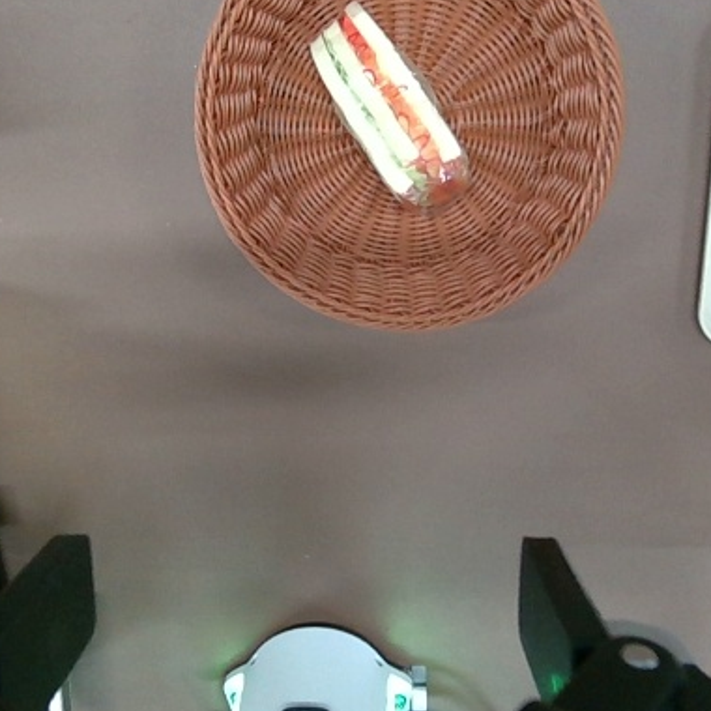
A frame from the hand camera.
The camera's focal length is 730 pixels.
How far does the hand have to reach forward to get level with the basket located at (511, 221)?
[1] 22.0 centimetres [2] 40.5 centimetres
2
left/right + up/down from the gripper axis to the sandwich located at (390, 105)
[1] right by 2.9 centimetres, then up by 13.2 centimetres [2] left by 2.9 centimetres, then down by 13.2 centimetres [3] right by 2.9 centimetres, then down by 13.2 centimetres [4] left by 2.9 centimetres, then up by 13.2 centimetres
1
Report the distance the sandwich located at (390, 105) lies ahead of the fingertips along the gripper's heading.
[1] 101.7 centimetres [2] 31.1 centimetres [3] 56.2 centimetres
2
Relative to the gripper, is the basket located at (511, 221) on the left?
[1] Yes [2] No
2
